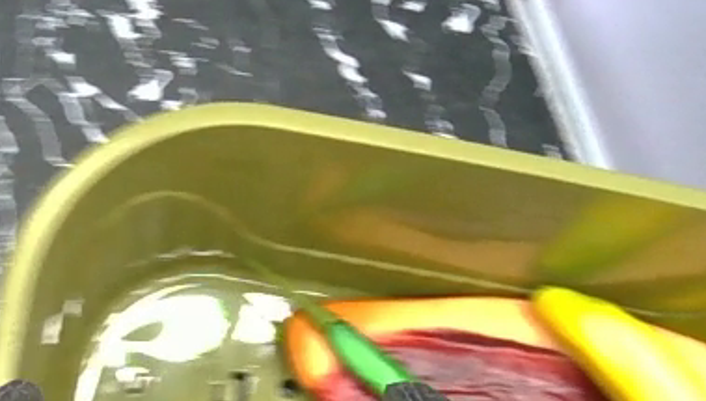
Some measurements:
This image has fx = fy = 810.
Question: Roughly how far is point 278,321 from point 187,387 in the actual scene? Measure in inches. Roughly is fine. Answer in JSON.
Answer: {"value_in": 2}

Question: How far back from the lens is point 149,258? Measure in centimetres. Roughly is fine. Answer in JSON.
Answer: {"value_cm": 35}

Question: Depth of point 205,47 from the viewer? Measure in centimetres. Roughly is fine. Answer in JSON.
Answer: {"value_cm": 45}

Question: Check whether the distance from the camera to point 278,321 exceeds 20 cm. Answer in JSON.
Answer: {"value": true}

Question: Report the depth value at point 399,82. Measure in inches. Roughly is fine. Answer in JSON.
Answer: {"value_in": 19}

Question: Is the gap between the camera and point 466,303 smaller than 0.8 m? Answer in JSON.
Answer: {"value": true}

